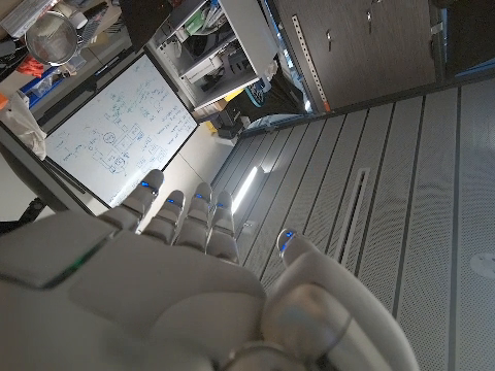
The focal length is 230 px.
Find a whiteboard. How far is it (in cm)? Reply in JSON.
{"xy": [121, 120], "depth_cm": 184.3}
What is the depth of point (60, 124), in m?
1.580
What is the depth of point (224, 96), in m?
2.043
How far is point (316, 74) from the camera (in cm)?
205.7
